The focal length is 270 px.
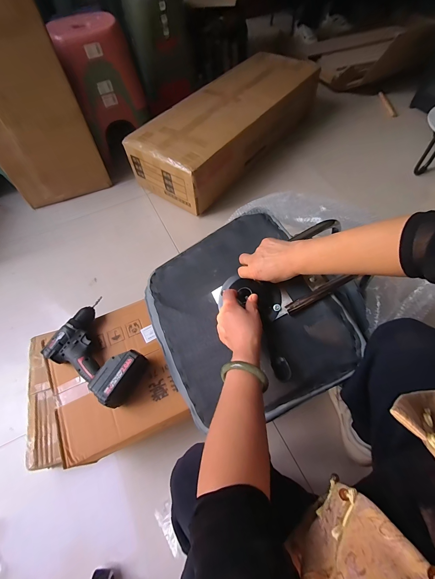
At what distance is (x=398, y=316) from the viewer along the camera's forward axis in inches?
22.72

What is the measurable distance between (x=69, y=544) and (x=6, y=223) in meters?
1.218

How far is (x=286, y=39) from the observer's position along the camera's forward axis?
201.3 centimetres

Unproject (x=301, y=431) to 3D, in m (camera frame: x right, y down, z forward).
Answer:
(0.234, 0.399, 0.759)

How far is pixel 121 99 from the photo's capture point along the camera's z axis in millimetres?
1226

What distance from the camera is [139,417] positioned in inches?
23.22

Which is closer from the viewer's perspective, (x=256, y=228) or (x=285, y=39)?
(x=256, y=228)

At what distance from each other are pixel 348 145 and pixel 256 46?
3.592 ft

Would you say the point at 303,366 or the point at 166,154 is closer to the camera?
the point at 303,366

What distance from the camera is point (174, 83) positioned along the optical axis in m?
1.459

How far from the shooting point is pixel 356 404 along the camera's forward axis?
474 millimetres

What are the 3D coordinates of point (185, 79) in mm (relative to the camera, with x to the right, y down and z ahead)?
(-173, -1138, 1468)

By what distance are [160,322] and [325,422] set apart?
21.39 inches

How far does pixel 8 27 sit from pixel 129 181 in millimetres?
610

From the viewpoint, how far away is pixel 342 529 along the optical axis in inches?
9.12

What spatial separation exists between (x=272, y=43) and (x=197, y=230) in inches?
72.55

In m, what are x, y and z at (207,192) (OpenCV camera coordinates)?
(-0.043, -0.403, 1.128)

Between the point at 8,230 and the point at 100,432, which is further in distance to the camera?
the point at 8,230

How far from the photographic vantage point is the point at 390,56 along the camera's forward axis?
4.991ft

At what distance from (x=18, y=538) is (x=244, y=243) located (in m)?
0.916

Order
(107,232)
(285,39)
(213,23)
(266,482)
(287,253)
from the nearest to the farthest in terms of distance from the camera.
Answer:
(266,482), (287,253), (107,232), (213,23), (285,39)

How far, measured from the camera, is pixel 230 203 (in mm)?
1278

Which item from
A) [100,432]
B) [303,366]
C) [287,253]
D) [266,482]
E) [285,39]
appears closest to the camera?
[266,482]
